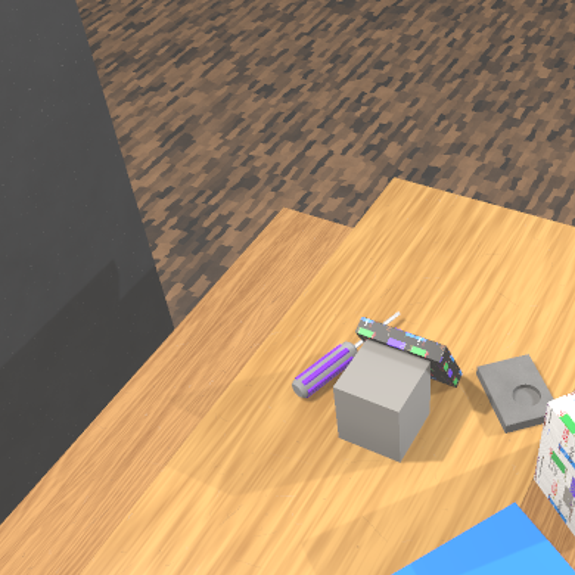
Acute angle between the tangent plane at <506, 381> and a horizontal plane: 1 deg
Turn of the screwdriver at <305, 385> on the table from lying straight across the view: 42 deg
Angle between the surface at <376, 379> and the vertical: 90 deg
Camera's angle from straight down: 47 deg
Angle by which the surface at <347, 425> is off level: 90 deg
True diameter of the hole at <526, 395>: 3 centimeters
